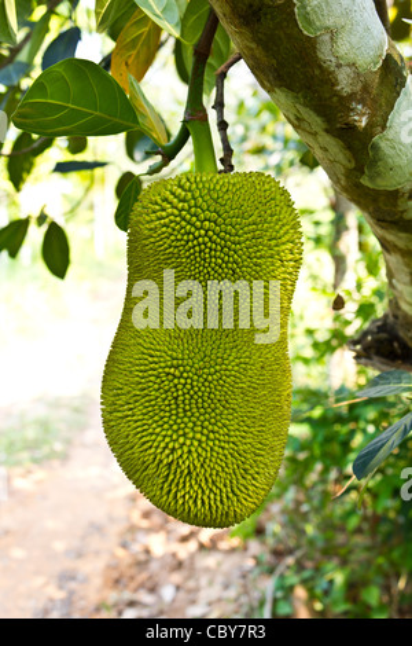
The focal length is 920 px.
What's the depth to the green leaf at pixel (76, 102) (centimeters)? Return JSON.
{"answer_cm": 98.2}

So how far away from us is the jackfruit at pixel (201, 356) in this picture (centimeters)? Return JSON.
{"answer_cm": 99.6}

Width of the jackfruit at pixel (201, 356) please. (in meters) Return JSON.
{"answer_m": 0.185}

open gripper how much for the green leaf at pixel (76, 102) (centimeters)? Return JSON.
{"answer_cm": 8.0}

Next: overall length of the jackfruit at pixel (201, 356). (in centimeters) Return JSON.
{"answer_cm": 37.9}

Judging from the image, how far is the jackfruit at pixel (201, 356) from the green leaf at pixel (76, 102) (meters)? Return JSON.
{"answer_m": 0.301}

